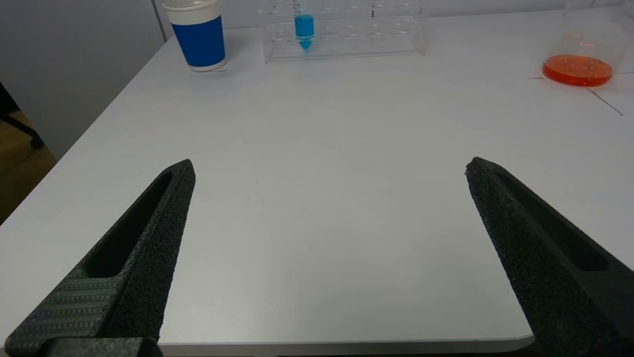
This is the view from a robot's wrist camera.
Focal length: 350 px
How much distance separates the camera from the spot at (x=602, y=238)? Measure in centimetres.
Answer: 26 centimetres
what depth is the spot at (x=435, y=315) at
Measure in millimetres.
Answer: 220 millimetres
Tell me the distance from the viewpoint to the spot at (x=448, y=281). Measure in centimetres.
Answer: 24 centimetres
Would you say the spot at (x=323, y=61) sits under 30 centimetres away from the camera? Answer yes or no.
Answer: no
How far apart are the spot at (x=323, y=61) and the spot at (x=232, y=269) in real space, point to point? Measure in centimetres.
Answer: 38 centimetres
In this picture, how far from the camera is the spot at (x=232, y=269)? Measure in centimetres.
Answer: 25 centimetres
